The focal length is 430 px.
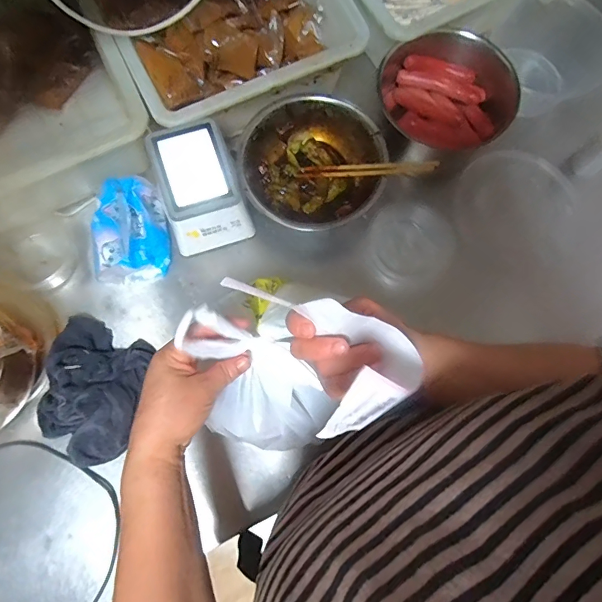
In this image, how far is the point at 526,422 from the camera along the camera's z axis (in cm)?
25.2

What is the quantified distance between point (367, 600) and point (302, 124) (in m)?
0.544

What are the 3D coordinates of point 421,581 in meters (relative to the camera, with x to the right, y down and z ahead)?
(0.053, 0.124, 0.190)

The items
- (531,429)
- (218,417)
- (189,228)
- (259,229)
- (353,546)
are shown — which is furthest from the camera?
(259,229)

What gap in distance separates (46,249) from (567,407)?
583 mm

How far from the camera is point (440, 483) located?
0.236m

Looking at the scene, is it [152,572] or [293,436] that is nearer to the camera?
[152,572]

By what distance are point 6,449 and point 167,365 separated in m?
0.310

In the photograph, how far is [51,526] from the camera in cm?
49.3

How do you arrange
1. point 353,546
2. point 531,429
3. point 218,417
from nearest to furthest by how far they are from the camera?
point 353,546, point 531,429, point 218,417

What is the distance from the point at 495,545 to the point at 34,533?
0.514 meters

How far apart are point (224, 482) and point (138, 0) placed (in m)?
0.583

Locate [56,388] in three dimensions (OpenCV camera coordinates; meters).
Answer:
(-0.288, 0.103, 0.506)

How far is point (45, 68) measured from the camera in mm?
583

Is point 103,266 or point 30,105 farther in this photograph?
point 30,105

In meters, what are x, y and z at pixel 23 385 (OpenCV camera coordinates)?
(-0.320, 0.097, 0.496)

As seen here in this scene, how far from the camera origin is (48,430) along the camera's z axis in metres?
0.500

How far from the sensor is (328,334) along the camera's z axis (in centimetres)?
33.6

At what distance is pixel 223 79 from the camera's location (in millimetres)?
597

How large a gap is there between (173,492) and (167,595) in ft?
0.216

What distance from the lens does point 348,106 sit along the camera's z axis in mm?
550

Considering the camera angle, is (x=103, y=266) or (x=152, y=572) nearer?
(x=152, y=572)

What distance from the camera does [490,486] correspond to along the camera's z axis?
8.78 inches
